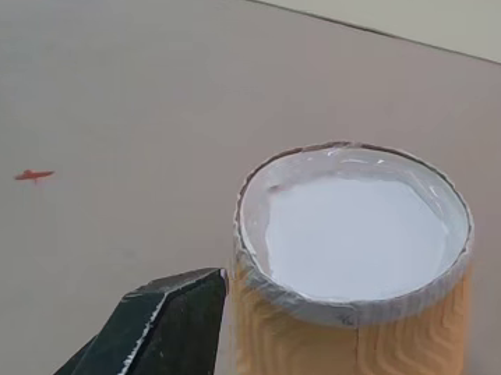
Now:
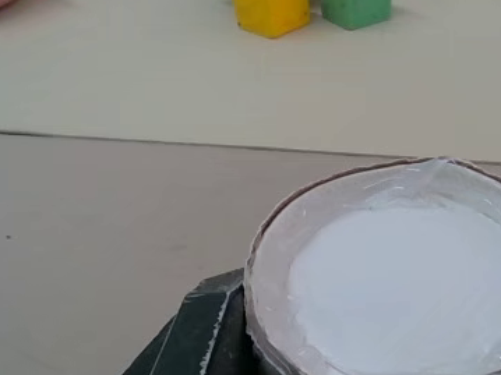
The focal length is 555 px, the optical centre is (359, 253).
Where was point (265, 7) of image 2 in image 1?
out of view
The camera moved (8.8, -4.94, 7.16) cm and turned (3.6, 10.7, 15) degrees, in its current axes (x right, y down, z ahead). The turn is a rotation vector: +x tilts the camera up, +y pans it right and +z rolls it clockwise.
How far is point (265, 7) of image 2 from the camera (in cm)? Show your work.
In image 1: out of view, so can't triangulate
Estimated depth ≈ 38.8 cm
